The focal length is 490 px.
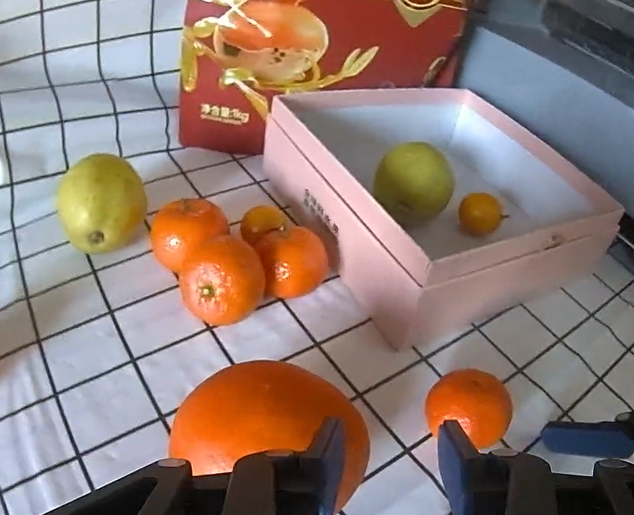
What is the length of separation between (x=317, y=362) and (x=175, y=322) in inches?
3.26

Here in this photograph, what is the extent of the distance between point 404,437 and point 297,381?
90 mm

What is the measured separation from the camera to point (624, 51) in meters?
0.422

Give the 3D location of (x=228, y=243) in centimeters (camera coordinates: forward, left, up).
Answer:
(25.6, 4.6, 0.8)

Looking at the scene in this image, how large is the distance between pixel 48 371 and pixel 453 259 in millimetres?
219

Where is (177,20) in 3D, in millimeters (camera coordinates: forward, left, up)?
(380, 125, 205)

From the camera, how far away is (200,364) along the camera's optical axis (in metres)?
0.249

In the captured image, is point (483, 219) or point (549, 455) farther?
point (483, 219)

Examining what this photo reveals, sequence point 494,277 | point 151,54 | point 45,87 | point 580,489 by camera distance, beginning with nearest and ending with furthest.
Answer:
point 580,489 < point 494,277 < point 45,87 < point 151,54

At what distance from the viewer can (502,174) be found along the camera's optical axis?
41.2cm

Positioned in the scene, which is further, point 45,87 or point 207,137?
point 207,137

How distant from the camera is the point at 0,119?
29.4 cm

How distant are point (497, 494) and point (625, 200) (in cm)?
35.7

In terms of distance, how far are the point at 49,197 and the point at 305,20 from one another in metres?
0.226

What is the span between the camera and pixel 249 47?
348 mm

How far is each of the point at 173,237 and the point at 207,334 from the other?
59 millimetres

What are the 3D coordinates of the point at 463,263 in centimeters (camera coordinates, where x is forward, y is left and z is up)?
(24.2, -7.4, -0.2)

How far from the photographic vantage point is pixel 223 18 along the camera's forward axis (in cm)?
33.5

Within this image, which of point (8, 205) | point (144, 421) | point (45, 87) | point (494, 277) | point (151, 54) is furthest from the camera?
point (151, 54)

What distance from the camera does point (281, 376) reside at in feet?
0.561

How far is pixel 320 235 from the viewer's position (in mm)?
321

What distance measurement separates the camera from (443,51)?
396 mm

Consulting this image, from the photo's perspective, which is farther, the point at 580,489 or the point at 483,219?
the point at 483,219
